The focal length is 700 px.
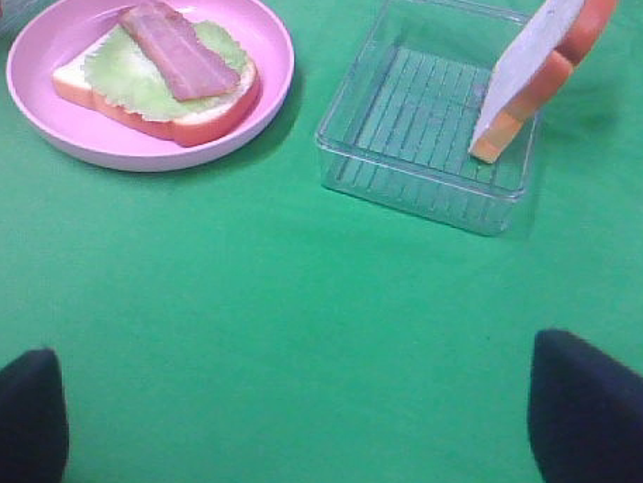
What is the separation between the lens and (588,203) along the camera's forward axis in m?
0.485

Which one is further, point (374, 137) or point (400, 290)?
point (374, 137)

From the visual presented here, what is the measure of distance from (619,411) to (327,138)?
369 mm

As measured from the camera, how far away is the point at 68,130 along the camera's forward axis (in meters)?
0.487

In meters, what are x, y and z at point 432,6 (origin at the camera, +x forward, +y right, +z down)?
(0.568, 0.090, -0.190)

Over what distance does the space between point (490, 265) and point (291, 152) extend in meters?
0.156

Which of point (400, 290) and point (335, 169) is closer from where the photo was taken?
point (400, 290)

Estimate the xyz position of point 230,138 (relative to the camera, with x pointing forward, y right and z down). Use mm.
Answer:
(463, -61, -68)

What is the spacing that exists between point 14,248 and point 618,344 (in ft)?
1.190

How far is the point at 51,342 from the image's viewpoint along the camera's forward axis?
15.43 inches

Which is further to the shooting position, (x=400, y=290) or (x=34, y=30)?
(x=34, y=30)

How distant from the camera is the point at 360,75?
1.799ft

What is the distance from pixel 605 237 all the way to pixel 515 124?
0.303ft

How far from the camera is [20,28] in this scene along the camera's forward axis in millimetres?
561

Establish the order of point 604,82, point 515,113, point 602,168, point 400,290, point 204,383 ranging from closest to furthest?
point 204,383, point 400,290, point 515,113, point 602,168, point 604,82

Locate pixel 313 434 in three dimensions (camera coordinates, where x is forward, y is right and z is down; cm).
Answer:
(37.1, -0.5, 9.9)

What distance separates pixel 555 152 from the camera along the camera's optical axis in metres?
0.515

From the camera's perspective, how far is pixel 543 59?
43.4cm

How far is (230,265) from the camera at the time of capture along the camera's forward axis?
0.432 metres

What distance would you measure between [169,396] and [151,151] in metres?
0.181

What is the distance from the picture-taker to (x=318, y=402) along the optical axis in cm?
38.2

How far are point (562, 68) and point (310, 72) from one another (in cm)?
20.0

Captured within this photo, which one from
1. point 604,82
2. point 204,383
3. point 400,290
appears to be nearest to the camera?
point 204,383
